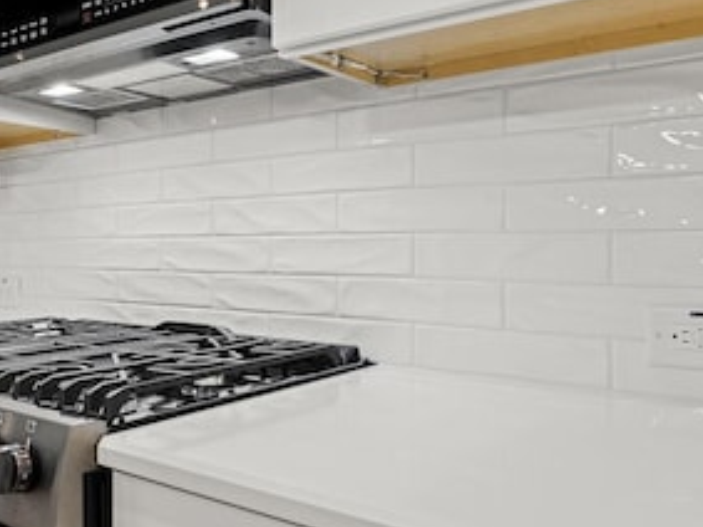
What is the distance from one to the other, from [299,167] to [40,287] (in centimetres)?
89

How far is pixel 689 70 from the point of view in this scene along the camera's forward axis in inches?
45.6

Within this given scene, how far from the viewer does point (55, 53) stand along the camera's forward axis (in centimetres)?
131

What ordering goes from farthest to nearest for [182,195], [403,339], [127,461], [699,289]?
[182,195]
[403,339]
[699,289]
[127,461]

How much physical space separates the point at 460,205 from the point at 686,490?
0.62 m

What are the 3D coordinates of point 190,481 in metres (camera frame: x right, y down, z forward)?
(-0.18, 0.24, 0.81)

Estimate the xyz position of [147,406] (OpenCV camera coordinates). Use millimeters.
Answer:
(-277, 194, 996)

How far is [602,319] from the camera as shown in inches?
48.2

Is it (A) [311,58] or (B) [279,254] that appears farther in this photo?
(B) [279,254]

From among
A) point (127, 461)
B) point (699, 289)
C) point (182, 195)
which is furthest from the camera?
point (182, 195)

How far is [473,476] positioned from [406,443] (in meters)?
0.12

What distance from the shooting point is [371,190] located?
55.4 inches

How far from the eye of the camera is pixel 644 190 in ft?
3.90

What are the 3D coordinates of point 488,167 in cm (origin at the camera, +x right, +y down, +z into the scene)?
(21, -16, 130)

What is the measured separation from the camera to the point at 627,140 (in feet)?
3.93

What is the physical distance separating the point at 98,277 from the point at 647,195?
121 cm

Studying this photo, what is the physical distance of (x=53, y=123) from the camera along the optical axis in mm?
1686

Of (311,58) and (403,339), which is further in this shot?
(403,339)

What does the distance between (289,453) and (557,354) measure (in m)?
0.55

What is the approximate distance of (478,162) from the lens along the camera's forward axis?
4.30 feet

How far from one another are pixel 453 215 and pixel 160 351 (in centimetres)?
55

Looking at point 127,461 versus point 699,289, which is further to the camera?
point 699,289

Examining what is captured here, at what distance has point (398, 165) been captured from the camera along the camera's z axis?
1.38 m
